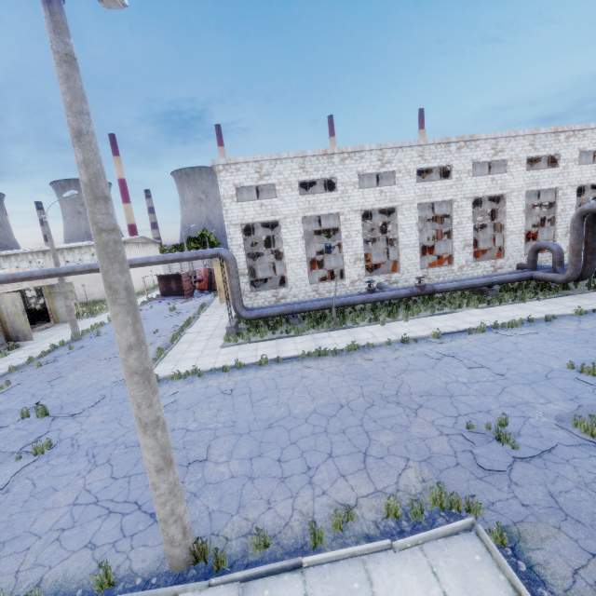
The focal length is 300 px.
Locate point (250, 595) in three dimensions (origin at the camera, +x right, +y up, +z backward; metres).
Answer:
(-0.74, -4.62, -4.62)

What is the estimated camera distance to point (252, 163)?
69.0 feet

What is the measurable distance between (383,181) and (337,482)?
35744 millimetres

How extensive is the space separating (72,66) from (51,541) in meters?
8.36

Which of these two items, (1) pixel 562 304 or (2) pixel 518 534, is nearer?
(2) pixel 518 534

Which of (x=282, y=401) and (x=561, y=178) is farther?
(x=561, y=178)

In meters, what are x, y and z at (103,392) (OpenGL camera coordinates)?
(-8.17, -3.98, -12.54)

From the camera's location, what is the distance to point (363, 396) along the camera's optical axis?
9844mm

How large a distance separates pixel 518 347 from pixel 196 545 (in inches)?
506

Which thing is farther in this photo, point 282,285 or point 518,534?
point 282,285

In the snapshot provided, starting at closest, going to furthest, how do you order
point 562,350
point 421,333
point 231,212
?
point 562,350
point 421,333
point 231,212

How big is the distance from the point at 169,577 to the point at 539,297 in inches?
884

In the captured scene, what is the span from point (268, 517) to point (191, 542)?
147cm

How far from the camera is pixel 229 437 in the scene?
8562 mm

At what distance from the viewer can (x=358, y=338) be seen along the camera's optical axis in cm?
1526

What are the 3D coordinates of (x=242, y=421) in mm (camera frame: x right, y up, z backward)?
(-1721, -3833, -9258)

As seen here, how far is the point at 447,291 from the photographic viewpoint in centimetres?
1962

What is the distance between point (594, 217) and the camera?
16812 mm

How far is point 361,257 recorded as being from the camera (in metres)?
23.1

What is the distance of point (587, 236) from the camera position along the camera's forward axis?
17.2 metres

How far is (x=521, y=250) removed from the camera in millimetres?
24469

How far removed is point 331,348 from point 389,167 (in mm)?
15352

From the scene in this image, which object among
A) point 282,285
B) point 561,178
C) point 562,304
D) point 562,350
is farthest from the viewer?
point 282,285
